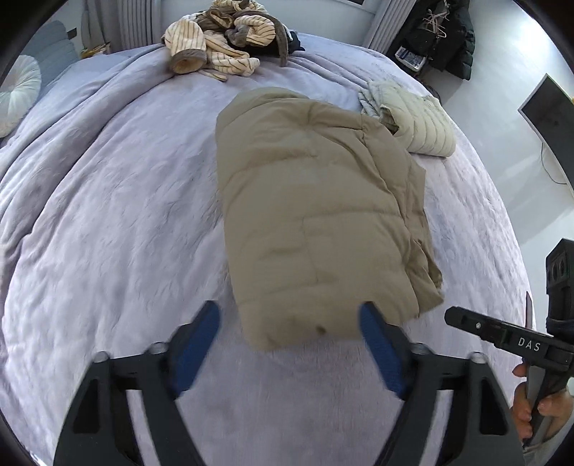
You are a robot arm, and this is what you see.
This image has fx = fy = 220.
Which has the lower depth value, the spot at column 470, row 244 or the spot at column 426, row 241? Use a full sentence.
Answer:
Checking the spot at column 470, row 244 against the spot at column 426, row 241, the one with less depth is the spot at column 426, row 241.
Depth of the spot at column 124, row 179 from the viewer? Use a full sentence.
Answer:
The camera is separated from the spot at column 124, row 179 by 30.9 centimeters.
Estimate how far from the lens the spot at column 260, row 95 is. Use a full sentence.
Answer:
The spot at column 260, row 95 lies at roughly 24.4 centimeters from the camera.
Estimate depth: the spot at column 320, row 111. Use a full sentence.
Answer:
The range from the camera to the spot at column 320, row 111 is 23.3 centimeters.
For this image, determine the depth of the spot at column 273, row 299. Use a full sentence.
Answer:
As far as I can tell, the spot at column 273, row 299 is 17.6 centimeters from the camera.
